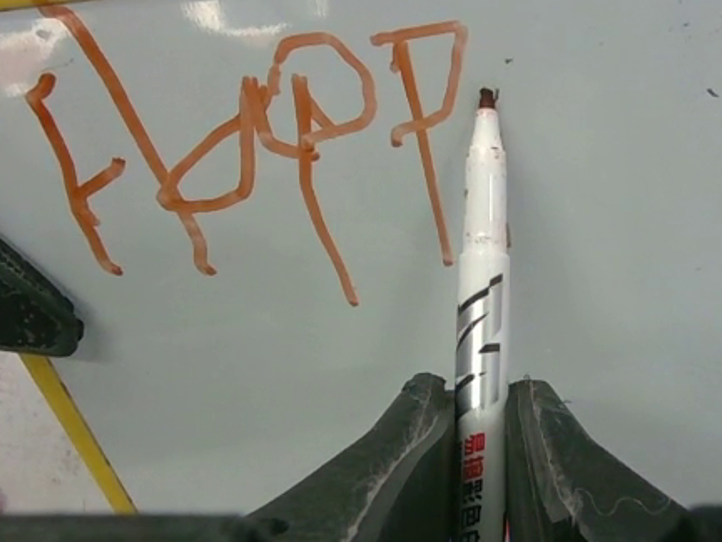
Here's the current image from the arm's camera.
Q1. The spot at (x=345, y=276) or the spot at (x=639, y=459): which one is farther away from the camera?
(A) the spot at (x=639, y=459)
(B) the spot at (x=345, y=276)
A1. A

Q2. The spot at (x=371, y=255) is how far from the camera?
(A) 16.8 cm
(B) 62.2 cm
(C) 32.4 cm
(D) 119.6 cm
A2. A

Q3. At what distance from the camera does the spot at (x=408, y=275) appear?
(A) 17.1 cm
(B) 9.5 cm
A3. A

